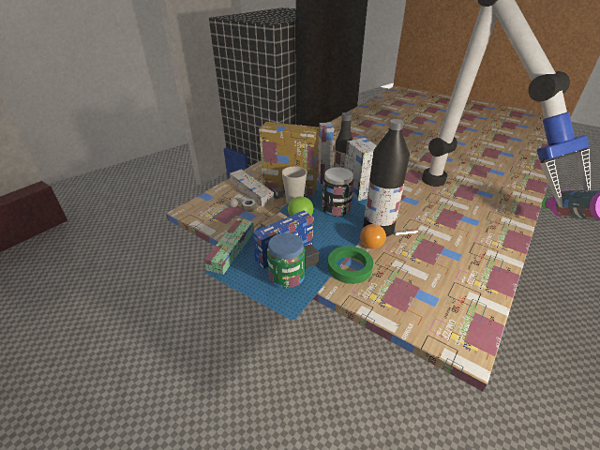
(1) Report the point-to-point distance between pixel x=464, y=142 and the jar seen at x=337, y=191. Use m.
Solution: Looks like 0.800 m.
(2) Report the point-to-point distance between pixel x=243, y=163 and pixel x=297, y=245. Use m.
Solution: Looks like 1.520 m.
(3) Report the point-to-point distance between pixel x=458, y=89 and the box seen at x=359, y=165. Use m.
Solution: Looks like 0.349 m.
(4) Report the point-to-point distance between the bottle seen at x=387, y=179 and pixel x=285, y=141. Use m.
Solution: Looks like 0.345 m.
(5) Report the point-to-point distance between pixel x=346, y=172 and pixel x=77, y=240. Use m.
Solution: Looks like 2.174 m.
